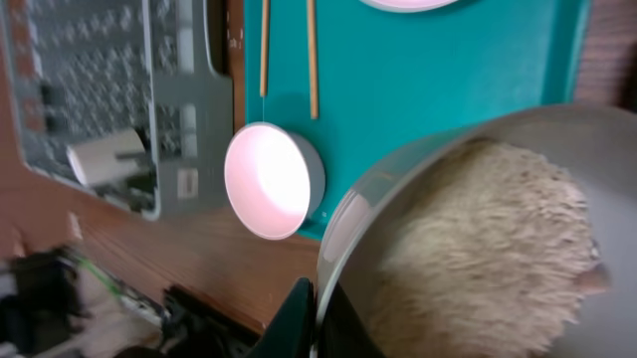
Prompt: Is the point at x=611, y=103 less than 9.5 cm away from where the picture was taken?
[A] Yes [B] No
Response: B

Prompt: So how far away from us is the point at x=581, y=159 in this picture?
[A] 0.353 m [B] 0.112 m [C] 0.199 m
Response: B

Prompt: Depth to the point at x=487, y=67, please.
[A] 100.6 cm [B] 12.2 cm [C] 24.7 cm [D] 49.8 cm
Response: C

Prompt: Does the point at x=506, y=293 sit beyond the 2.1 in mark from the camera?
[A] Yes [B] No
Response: A

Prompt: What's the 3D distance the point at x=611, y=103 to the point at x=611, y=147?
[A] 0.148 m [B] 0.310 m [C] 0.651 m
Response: A

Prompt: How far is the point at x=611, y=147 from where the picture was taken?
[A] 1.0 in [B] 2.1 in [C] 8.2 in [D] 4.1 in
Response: D

